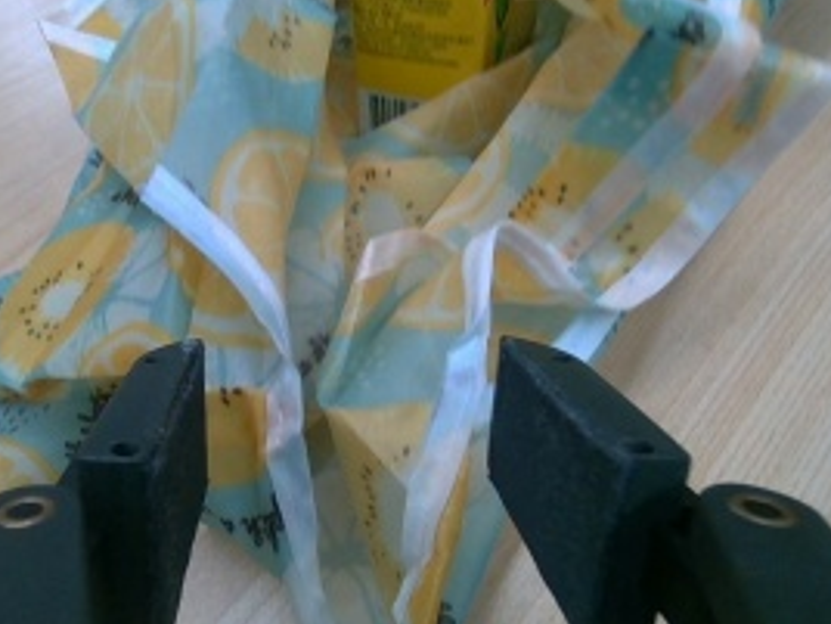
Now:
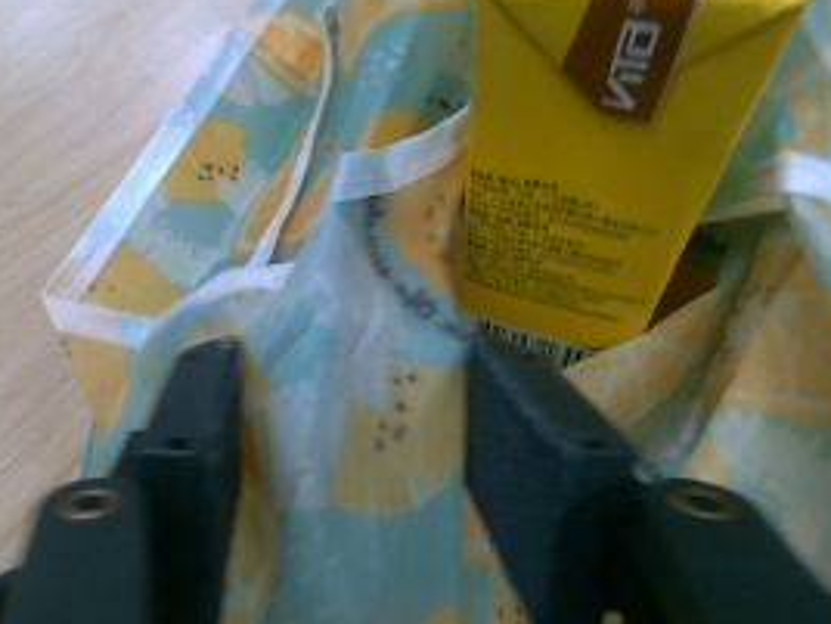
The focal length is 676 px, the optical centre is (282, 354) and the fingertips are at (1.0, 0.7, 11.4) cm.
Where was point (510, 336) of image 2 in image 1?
[392, 106]
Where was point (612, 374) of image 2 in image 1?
[449, 105]
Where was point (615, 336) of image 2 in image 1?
[455, 80]
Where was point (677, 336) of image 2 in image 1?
[503, 79]
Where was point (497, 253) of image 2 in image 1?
[372, 13]
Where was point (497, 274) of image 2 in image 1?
[375, 37]
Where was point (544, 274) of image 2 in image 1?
[404, 27]
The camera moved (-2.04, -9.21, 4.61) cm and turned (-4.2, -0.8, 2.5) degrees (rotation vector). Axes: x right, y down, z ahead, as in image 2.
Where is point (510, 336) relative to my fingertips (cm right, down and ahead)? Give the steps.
Match in image 1: (392, 106)
Lens distortion: small
Without the rotation = (392, 106) rotated by (4.2, 0.8, -2.5) degrees = (393, 42)
Disparity in y = 42 - 336 = -294 px
Pixels from centre = 42 - 354 = -312 px
Depth = (focal length * move down - pixels from centre * move ahead) / disparity = (676 * (-9.21) - (-312) * 4.61) / (-294) = (-6225.96 - (-1438.32)) / (-294) = -4787.64 / (-294) = 16.3 cm
Right of the camera = (x - centre x) * depth / focal length = (510 - 282) * 16.3 / 676 = 5.5 cm
Down from the camera = (y - centre y) * depth / focal length = (336 - 354) * 16.3 / 676 = -0.4 cm
Offset = (right, down, depth) - fingertips = (5.5, -0.4, 16.3) - (1.0, 0.7, 11.4) = (4.5, -1.1, 4.9) cm
Would closing now pinch that exact spot? no
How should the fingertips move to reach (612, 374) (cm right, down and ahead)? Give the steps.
Match in image 1: (449, 105)
Lens distortion: small
Without the rotation = (449, 105) rotated by (4.2, 0.8, -2.5) degrees = (452, 38)
Disparity in y = 38 - 374 = -336 px
Pixels from centre = 38 - 354 = -316 px
Depth = (focal length * move down - pixels from centre * move ahead) / disparity = (676 * (-9.21) - (-316) * 4.61) / (-336) = (-6225.96 - (-1456.76)) / (-336) = -4769.2 / (-336) = 14.2 cm
Right of the camera = (x - centre x) * depth / focal length = (612 - 282) * 14.2 / 676 = 6.9 cm
Down from the camera = (y - centre y) * depth / focal length = (374 - 354) * 14.2 / 676 = 0.4 cm
Offset = (right, down, depth) - fingertips = (6.9, 0.4, 14.2) - (1.0, 0.7, 11.4) = (5.9, -0.3, 2.8) cm
Would closing now pinch that exact spot? no
